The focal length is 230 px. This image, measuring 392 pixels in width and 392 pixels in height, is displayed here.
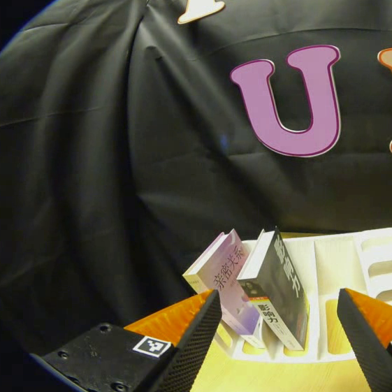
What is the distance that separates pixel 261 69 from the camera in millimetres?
454

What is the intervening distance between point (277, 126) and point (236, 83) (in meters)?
0.17

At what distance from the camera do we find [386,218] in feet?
1.49

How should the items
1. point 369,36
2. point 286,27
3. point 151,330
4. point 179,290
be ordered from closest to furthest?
1. point 151,330
2. point 369,36
3. point 286,27
4. point 179,290

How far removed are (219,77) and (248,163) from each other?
0.979ft

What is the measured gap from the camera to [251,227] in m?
0.80

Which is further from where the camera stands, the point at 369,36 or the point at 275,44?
the point at 275,44

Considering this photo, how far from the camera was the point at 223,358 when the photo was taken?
37.5 cm

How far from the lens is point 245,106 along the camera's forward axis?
0.54 meters

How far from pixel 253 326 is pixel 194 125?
60.2 cm

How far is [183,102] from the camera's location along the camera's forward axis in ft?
2.01

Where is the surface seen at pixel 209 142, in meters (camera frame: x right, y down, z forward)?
(0.034, -0.183, 0.662)

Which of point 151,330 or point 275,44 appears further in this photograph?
point 275,44

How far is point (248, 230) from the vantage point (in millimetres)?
802

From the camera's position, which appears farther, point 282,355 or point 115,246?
point 115,246

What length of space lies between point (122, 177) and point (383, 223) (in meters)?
0.79

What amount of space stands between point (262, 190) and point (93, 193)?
1.686 ft

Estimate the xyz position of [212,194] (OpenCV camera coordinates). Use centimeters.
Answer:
(5.5, -0.5, 73.8)

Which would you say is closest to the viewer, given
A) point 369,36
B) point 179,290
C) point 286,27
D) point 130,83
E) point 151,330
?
point 151,330

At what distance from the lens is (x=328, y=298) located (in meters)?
0.40

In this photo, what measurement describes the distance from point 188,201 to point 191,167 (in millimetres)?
127

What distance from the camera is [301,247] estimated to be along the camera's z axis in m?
0.39

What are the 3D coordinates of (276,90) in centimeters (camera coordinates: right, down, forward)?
(17.3, -29.4, 45.9)
